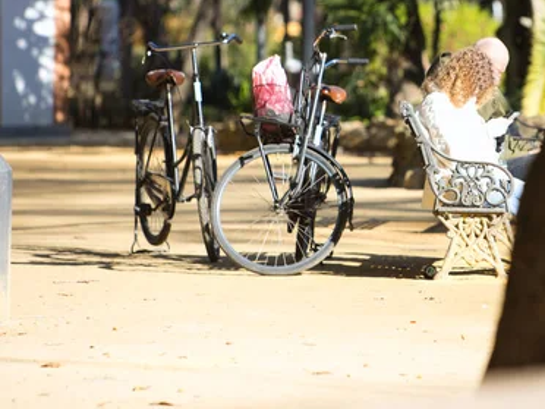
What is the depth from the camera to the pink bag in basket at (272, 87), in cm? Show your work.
Edges: (274, 54), (282, 120)
True size across the view: about 36.1 cm
Apparent size = sqrt((282 - 274)^2 + (120 - 54)^2) = 66 px
Focal length: about 3430 px
Distance from the camera = focal length * true size / apparent size = 3430 * 36.1 / 66 = 1876.1 cm
